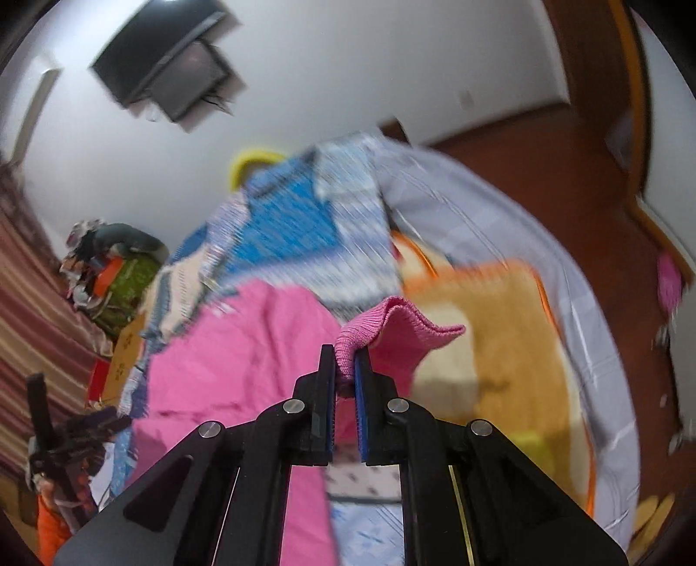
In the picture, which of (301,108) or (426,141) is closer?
(301,108)

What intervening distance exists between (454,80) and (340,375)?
1.649m

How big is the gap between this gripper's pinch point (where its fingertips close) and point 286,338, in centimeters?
18.5

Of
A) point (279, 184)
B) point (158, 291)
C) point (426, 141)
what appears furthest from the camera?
point (426, 141)

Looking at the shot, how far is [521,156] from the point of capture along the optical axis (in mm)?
1045

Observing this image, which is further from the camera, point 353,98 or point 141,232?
point 141,232

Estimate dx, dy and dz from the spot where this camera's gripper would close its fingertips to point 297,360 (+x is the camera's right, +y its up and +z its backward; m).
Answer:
(-0.047, -0.043, -0.157)

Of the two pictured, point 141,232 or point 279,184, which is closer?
point 279,184

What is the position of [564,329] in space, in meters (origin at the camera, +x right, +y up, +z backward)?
(0.243, -0.044, -0.212)

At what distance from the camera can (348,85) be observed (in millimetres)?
1070

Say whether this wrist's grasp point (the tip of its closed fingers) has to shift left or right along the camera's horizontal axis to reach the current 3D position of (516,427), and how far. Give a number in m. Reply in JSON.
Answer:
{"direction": "right", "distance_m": 0.150}

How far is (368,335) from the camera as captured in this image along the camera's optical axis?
117 millimetres

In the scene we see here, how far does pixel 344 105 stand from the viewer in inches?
45.42

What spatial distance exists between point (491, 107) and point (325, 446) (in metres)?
1.844

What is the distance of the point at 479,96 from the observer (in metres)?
1.120

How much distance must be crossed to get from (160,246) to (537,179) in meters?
2.288

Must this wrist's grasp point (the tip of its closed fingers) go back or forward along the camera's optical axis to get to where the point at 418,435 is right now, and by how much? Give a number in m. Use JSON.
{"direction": "back", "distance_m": 0.066}

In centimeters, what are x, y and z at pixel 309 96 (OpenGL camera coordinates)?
(-15.5, 96.8, -109.3)

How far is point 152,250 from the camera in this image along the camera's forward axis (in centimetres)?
153.8

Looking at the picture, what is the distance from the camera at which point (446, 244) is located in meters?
0.345

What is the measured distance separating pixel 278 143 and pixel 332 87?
1.370ft

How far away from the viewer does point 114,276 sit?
4.081 feet

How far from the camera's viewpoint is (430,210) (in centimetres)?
38.1

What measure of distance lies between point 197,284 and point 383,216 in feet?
1.643

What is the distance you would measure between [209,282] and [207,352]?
0.282 meters

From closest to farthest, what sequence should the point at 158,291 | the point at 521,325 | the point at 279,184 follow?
1. the point at 521,325
2. the point at 279,184
3. the point at 158,291

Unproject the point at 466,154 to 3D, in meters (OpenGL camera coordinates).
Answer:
(0.709, 0.749, -1.243)
